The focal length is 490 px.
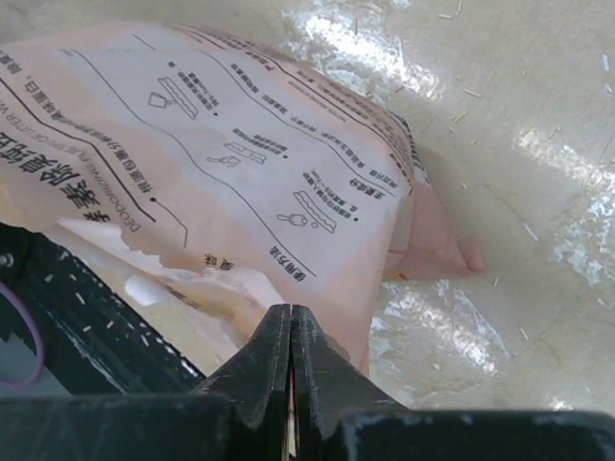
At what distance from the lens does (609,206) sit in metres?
0.271

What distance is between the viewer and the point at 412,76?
31.5 cm

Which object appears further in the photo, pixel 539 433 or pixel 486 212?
pixel 486 212

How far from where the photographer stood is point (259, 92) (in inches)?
9.45

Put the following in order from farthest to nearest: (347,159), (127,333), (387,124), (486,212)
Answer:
(127,333) > (486,212) > (387,124) > (347,159)

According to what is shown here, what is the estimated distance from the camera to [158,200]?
0.186 m

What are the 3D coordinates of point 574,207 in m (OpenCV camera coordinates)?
(0.151, -0.013, 0.279)

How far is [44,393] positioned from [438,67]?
44.9cm

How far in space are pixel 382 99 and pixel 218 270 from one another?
0.202 meters

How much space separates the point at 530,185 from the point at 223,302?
0.689ft

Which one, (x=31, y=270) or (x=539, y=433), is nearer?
(x=539, y=433)

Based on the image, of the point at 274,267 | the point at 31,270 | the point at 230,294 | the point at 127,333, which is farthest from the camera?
the point at 31,270

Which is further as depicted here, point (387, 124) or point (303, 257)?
point (387, 124)

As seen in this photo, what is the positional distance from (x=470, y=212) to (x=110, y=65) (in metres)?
0.215

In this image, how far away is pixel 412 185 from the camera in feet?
0.754

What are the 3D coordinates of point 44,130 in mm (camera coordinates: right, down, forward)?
(-104, -39, 190)

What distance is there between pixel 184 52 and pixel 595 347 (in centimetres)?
27.4

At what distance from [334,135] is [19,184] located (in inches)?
5.21

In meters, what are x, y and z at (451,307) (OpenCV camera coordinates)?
(0.091, 0.049, 0.307)

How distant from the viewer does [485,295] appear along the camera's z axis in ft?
0.979

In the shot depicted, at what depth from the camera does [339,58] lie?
33.6cm

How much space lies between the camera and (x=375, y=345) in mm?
328

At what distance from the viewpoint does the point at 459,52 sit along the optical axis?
304mm
